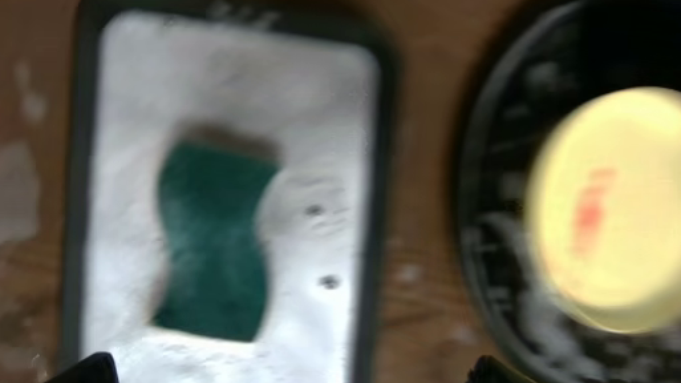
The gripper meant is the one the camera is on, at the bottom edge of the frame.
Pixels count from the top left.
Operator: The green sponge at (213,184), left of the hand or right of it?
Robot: left
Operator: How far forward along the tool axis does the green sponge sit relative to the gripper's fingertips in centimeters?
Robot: 17.2 cm
